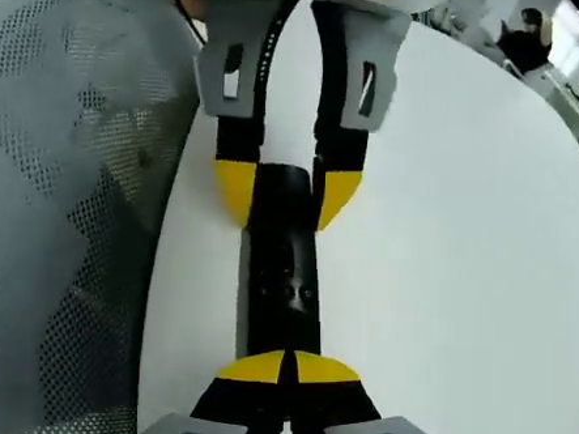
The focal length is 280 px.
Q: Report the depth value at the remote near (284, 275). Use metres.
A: 0.150 metres
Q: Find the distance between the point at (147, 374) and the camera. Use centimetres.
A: 11.8 centimetres
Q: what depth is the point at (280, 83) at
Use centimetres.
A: 25.3 centimetres
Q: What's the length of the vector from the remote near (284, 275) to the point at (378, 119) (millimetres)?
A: 97 millimetres
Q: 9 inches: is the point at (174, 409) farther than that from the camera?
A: no
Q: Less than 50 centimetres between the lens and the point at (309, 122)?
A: yes
